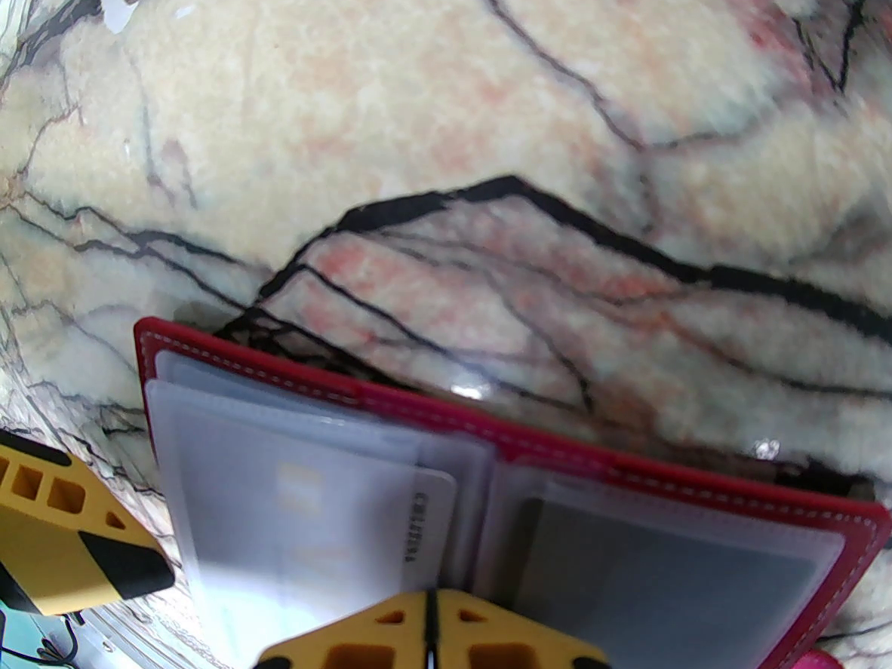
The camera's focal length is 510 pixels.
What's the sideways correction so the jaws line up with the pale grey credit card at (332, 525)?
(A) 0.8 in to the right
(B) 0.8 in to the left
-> B
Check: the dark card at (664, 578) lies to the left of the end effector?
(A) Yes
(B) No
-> B
